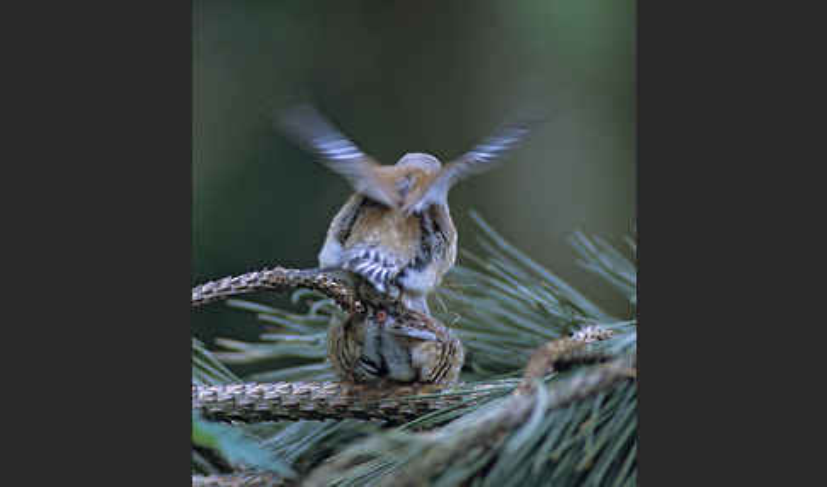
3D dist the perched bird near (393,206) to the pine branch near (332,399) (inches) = 4.1
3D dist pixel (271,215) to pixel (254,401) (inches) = 5.8
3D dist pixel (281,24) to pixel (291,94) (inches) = 1.7
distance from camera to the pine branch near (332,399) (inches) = 30.1
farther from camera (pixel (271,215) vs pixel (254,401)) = pixel (271,215)
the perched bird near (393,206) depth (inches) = 30.8
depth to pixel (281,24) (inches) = 31.8
